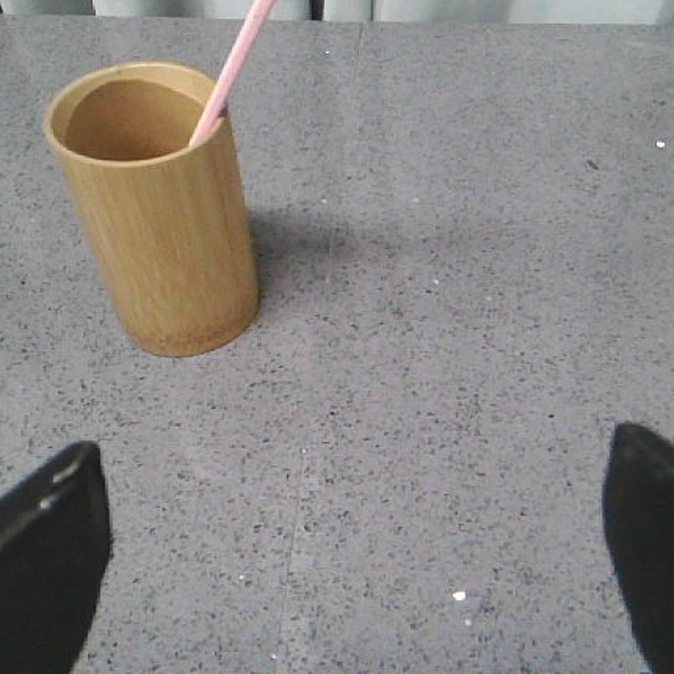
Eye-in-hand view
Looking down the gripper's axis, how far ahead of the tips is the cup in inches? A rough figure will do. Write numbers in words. Nine inches
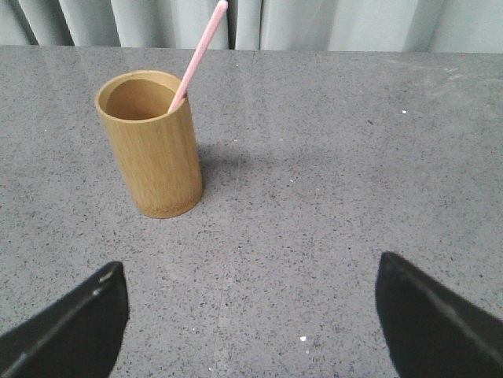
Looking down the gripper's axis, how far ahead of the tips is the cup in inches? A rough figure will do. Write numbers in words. Nine inches
